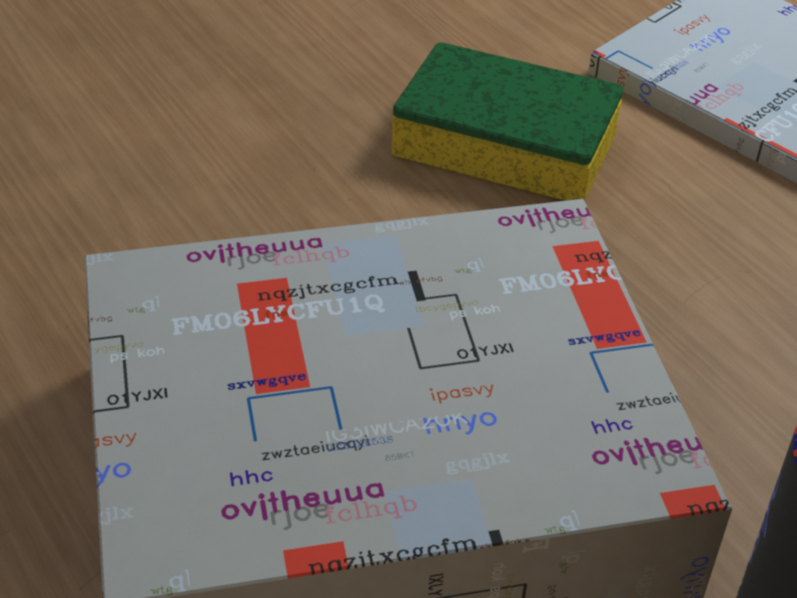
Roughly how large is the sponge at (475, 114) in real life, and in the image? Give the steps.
True size ≈ 10.7 cm
Edges: (399, 96), (609, 146)
Size in the image = √((609 - 399)² + (146 - 96)²) = 216 px
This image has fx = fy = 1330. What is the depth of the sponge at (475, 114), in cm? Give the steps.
Depth = focal length · true size / size in the image = 1330 · 10.7 / 216 = 65.9 cm
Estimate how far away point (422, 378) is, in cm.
48.0
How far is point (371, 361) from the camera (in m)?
0.485
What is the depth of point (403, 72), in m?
0.730
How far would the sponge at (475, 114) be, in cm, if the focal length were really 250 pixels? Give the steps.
Depth = focal length · true size / size in the image = 250 · 10.7 / 216 = 12.4 cm
